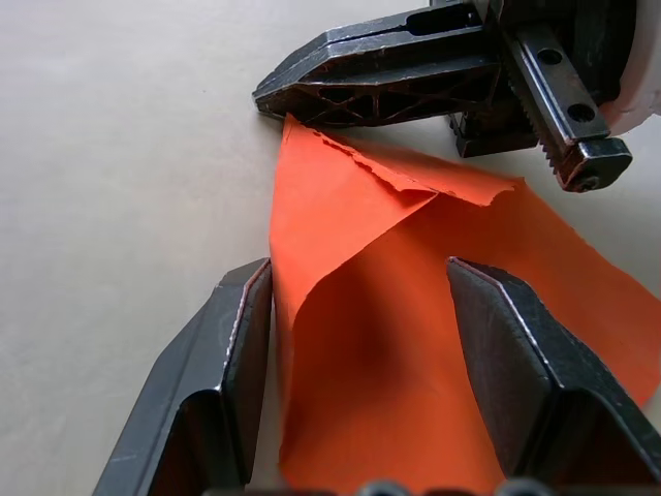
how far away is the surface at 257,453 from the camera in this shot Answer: 7.9 centimeters
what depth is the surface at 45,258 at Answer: 9.3 centimeters
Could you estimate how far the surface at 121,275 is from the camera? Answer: 9.7 centimeters
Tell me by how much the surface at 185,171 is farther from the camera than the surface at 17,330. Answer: 3.4 centimeters
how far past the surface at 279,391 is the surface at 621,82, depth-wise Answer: 3.1 centimeters
